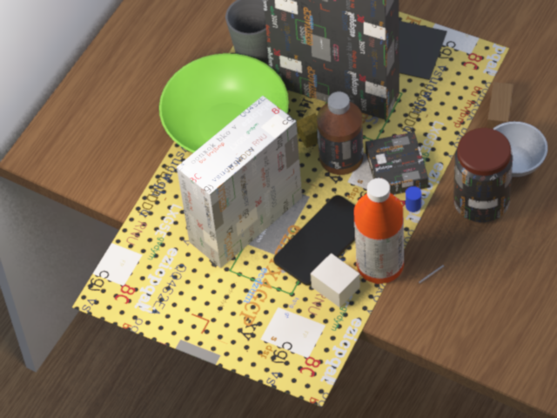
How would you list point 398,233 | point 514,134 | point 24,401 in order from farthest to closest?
point 24,401, point 514,134, point 398,233

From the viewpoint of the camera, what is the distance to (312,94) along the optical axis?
2998 millimetres

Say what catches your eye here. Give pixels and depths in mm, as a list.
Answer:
- bowl [215,96]: 3008 mm
- block [335,280]: 2781 mm

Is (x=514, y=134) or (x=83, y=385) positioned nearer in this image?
(x=514, y=134)

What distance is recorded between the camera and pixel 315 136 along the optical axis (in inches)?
115.74

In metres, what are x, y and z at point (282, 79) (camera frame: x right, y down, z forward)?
(0.006, -0.193, 2.998)

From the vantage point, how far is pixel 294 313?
2797mm

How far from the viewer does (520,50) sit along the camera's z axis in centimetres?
303.5

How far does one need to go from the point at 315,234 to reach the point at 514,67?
0.42m

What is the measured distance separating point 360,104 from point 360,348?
0.67 m

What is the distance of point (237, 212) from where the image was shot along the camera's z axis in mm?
2780

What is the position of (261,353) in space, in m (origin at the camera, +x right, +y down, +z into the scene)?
(-0.023, 0.200, 2.764)

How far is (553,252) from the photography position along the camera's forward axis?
2.83 metres

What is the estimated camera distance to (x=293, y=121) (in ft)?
9.02

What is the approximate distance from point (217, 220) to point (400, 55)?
466 mm

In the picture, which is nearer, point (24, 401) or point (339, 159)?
point (339, 159)

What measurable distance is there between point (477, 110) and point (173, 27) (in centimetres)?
49.1

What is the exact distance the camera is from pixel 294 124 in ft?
9.03
